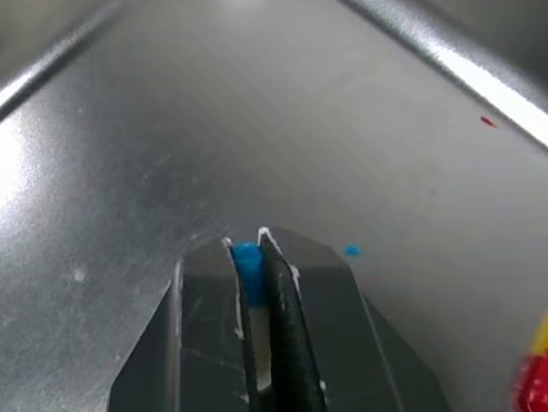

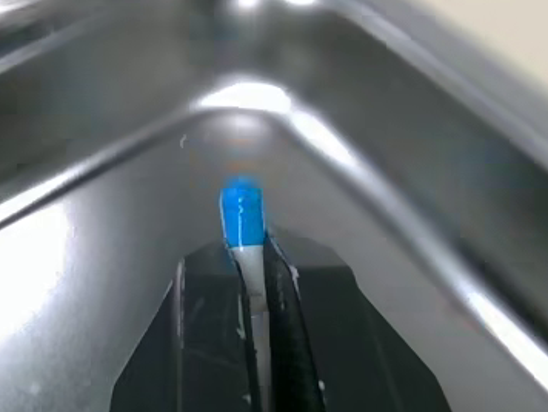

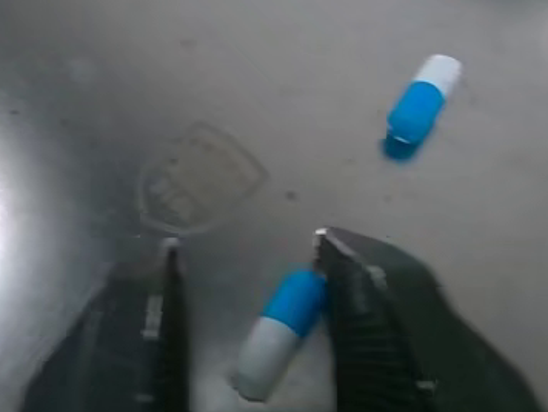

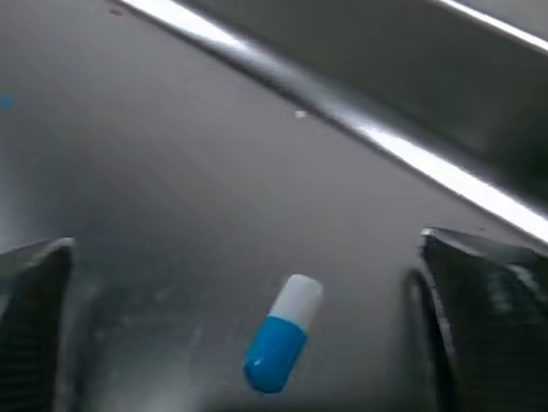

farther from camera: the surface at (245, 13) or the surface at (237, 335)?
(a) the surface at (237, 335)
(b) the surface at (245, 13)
(b) the surface at (245, 13)
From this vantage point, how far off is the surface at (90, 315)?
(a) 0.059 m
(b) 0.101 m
(b) 0.101 m
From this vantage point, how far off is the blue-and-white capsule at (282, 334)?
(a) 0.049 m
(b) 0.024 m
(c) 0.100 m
(c) 0.100 m
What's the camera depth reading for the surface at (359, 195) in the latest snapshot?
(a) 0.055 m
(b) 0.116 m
(b) 0.116 m
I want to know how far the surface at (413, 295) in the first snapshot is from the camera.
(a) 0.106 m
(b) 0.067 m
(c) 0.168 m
(a) 0.106 m
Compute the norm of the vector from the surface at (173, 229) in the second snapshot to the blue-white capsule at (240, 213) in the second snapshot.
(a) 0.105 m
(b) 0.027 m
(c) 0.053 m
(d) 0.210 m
(b) 0.027 m
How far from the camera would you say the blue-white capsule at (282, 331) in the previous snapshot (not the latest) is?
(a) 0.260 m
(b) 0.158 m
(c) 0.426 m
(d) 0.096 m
(d) 0.096 m
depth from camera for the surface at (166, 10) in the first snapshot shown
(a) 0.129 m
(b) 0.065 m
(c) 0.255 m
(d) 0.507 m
(a) 0.129 m
